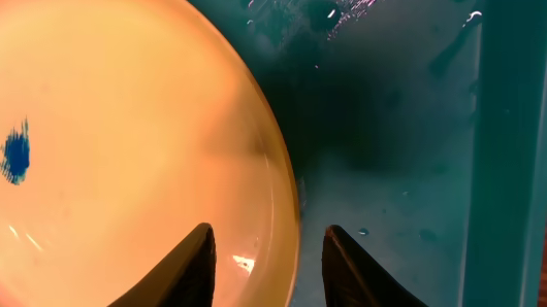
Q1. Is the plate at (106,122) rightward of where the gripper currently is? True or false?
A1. false

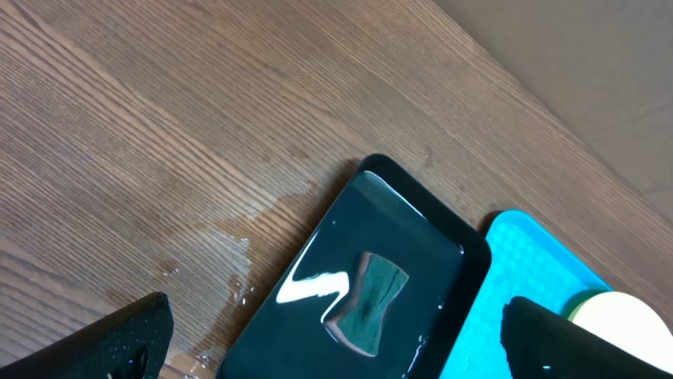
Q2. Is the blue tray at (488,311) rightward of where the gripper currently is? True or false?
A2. true

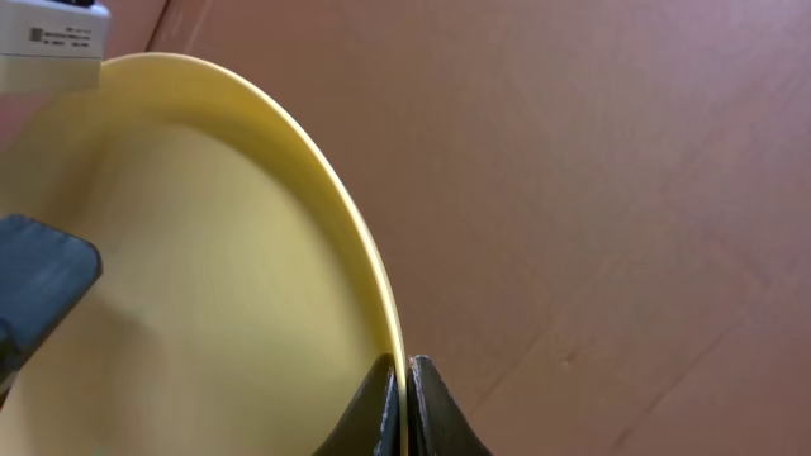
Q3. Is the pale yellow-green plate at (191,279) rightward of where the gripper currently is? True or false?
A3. false

